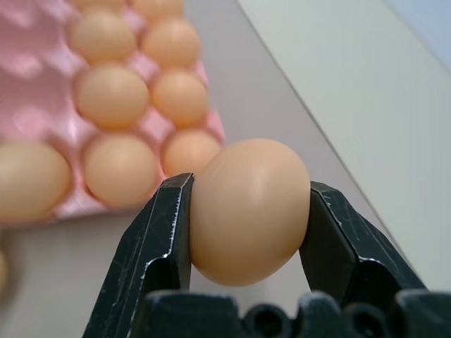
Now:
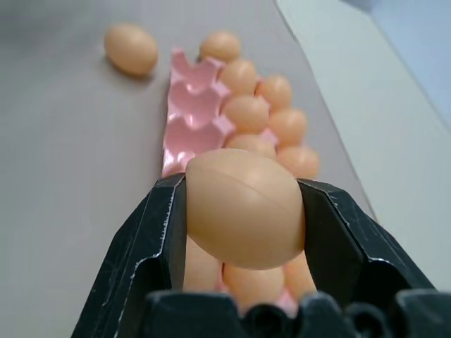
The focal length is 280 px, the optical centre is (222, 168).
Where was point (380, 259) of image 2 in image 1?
on the gripper
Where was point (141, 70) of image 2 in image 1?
out of view
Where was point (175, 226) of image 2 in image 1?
on the gripper
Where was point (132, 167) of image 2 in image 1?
out of view
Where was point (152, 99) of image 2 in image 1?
out of view
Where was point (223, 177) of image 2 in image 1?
moved
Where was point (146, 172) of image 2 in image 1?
out of view
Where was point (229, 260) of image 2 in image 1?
moved
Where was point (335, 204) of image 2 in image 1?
on the gripper
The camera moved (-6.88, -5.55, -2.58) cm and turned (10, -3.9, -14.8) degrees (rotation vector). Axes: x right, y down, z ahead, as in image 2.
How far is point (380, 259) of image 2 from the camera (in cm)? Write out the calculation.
In image 1: it moves with the camera, so can't triangulate
Depth by eye ≈ 6.0 cm
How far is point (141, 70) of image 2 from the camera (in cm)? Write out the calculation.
In image 1: out of view, so can't triangulate
Depth by eye ≈ 25.3 cm
